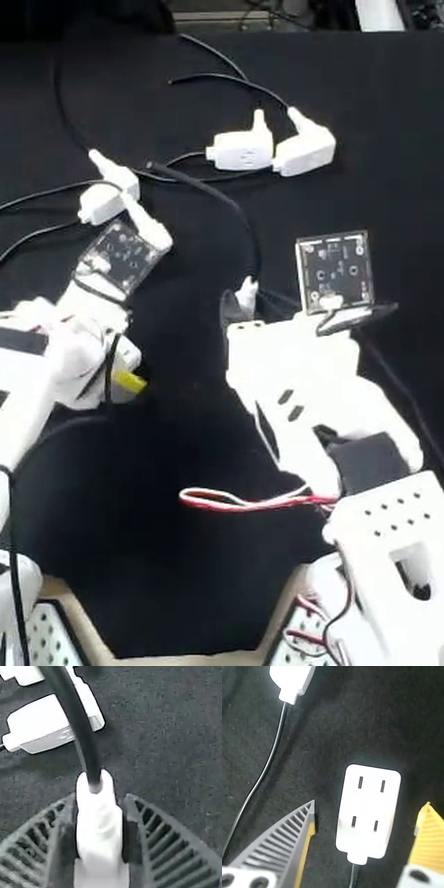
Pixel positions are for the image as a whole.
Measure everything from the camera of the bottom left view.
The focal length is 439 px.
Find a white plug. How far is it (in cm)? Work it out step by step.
Position in the image: (97, 849)
Endpoints: (75, 836), (122, 836)
Apparent size = 122 - 75 = 47 px
True size ~ 1.3 cm
Depth = focal length * true size / apparent size = 439 * 1.3 / 47 = 12.1 cm
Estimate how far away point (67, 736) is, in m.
0.250
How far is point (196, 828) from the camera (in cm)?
21.8
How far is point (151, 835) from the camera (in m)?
0.111
